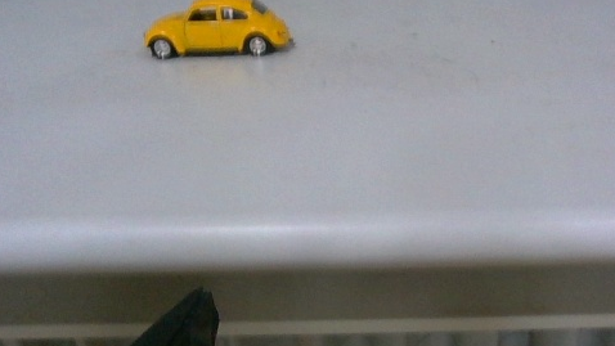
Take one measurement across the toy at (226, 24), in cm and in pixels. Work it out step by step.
Physical span ≈ 11.2 cm
Edge pixels: (150, 27), (284, 23)
Apparent span = √((284 - 150)² + (27 - 23)²) = 134 px
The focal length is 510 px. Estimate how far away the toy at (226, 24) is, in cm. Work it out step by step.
Depth = focal length × physical span / apparent span = 510 × 11.2 / 134 = 42.6 cm
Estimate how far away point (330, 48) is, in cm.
45.0
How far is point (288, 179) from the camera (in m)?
0.278
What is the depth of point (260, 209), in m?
0.258
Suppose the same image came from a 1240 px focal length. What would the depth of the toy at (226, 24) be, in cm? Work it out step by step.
Depth = focal length × physical span / apparent span = 1240 × 11.2 / 134 = 103.6 cm
